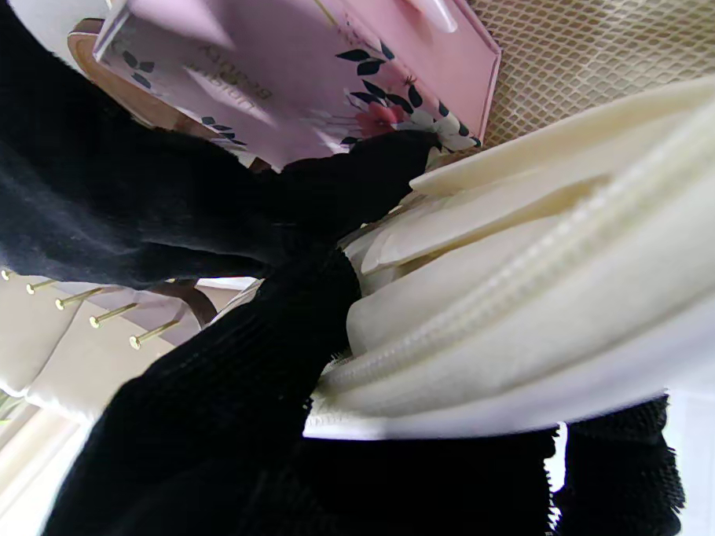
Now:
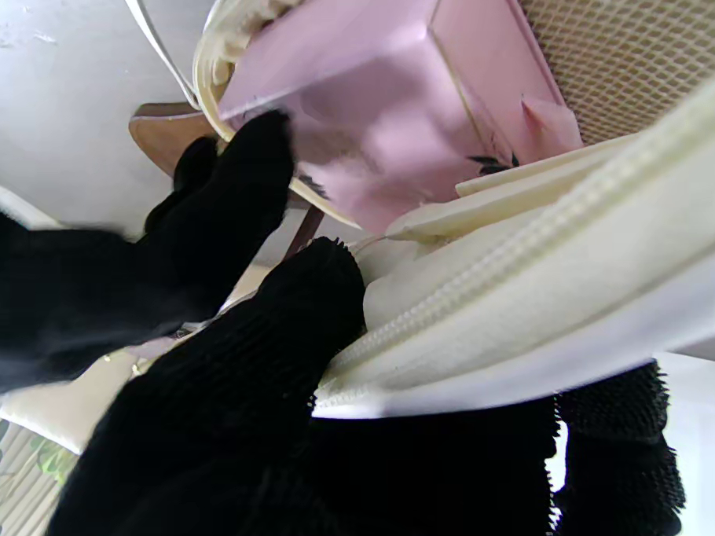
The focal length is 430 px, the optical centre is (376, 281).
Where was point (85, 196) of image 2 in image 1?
hidden
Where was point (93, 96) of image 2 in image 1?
[31, 4]
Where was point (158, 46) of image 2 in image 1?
out of view
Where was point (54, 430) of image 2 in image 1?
out of view
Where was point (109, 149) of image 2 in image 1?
hidden
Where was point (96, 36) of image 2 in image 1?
out of view
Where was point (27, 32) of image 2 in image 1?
out of view
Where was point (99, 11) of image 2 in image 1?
out of view
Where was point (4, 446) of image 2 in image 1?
out of view
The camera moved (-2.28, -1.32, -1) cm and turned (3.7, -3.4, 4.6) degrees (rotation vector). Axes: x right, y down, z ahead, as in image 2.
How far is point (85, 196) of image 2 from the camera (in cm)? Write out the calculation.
Match in image 1: hidden, so can't triangulate
Estimated depth ≈ 69.6 cm
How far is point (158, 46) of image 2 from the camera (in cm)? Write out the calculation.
Match in image 1: out of view, so can't triangulate
Estimated depth ≈ 30.7 cm
